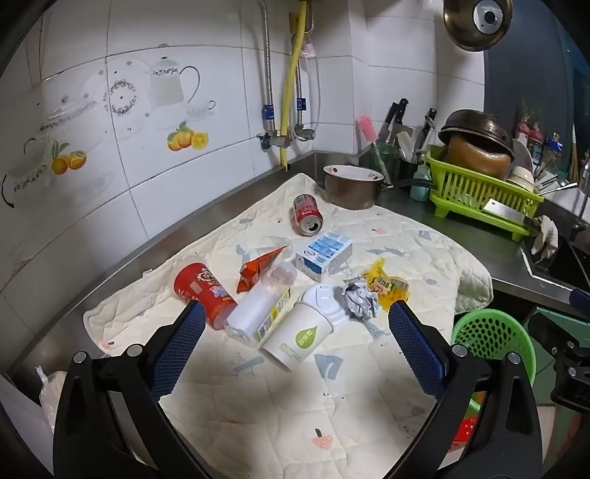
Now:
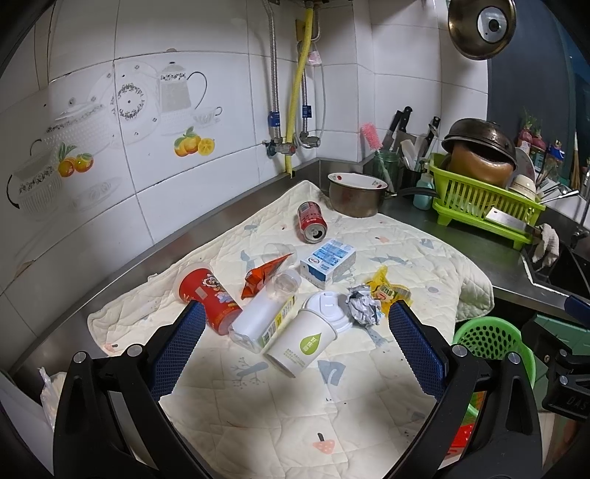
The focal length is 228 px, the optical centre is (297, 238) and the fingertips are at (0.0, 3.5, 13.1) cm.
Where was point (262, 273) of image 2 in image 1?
[257, 267]
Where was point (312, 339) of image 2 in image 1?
[308, 332]
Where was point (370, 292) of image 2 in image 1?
[367, 284]
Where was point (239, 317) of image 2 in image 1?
[235, 311]
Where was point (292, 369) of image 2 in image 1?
[288, 363]
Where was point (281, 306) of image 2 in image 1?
[277, 299]
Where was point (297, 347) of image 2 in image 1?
[292, 341]
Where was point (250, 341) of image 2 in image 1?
[246, 336]
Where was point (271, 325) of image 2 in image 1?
[266, 319]
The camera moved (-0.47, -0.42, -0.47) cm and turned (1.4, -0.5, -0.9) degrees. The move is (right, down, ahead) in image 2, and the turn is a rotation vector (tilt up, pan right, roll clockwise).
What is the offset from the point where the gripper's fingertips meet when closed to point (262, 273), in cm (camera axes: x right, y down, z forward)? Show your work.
Same point in image 1: (257, 267)
Lens distortion: small
With the camera's turn undone = (257, 267) rotated by (-1.4, 0.5, 0.9) degrees = (258, 272)
Shift in x = 258 − 262 = -4 px, too small to triangulate
Depth ≈ 35.0 cm
Right of the camera ≈ -5.4 cm
Down from the camera ≈ 5.6 cm
Offset = (right, down, depth) − fingertips = (-5.4, 5.6, 35.0) − (0.0, 3.5, 13.1) = (-5.4, 2.1, 21.9) cm
Between the fingers? no
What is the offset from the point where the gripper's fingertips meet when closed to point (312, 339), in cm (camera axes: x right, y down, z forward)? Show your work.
Same point in image 1: (308, 332)
Lens distortion: small
With the camera's turn undone = (308, 332) rotated by (-1.4, 0.5, 0.9) degrees = (309, 339)
Shift in x = 309 − 312 = -3 px, too small to triangulate
Depth ≈ 27.5 cm
Right of the camera ≈ 2.0 cm
Down from the camera ≈ 13.1 cm
Offset = (right, down, depth) − fingertips = (2.0, 13.1, 27.5) − (0.0, 3.5, 13.1) = (2.0, 9.6, 14.4) cm
Between the fingers? no
